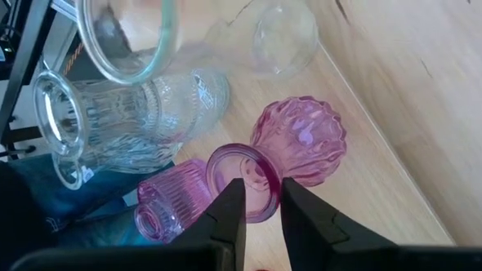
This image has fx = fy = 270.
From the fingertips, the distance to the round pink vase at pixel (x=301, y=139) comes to 3.8 centimetres.
